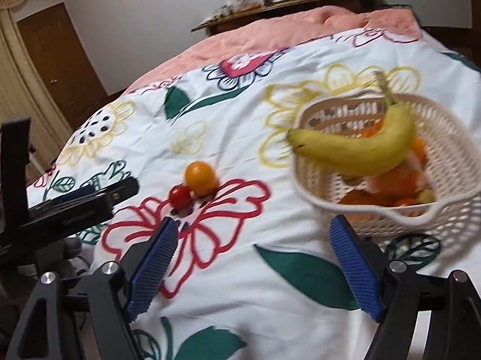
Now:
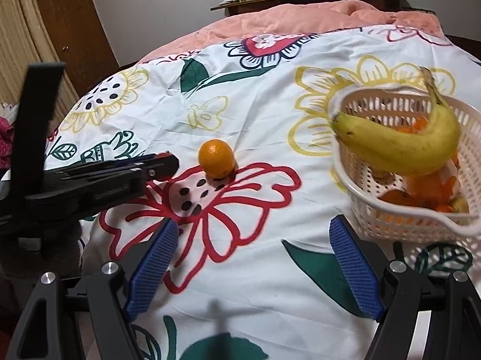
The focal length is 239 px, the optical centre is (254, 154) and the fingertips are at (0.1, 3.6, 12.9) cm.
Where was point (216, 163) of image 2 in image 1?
[200, 182]
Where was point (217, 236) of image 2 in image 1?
[202, 246]
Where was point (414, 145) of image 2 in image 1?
[363, 148]
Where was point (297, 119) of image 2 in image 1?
[267, 135]
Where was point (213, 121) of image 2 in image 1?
[195, 145]
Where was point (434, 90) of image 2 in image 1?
[387, 92]
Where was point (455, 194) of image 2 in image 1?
[422, 186]
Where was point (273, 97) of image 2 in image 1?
[246, 117]
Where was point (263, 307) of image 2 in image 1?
[240, 302]
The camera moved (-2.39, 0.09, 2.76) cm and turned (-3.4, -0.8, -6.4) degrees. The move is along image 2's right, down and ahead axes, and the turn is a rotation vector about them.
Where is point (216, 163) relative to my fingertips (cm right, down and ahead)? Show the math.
In image 1: (200, 182)
Lens distortion: too large to triangulate
Depth ≈ 23.9 cm
Right of the camera = (x - centre x) × depth / focal length = (216 - 254) × 23.9 / 239 = -3.8 cm
Down from the camera = (y - centre y) × depth / focal length = (163 - 154) × 23.9 / 239 = 0.9 cm
Offset = (right, down, depth) - fingertips = (-3.8, 0.9, 23.9) - (0.1, 3.6, 12.9) = (-3.9, -2.7, 11.0) cm
Is that point where the fingertips would close? no
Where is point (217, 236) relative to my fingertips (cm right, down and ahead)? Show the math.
In image 1: (202, 246)
Lens distortion: too large to triangulate
Depth ≈ 18.6 cm
Right of the camera ≈ -3.0 cm
Down from the camera ≈ 6.7 cm
Offset = (right, down, depth) - fingertips = (-3.0, 6.7, 18.6) - (0.1, 3.6, 12.9) = (-3.1, 3.1, 5.7) cm
Is that point where the fingertips would close? no
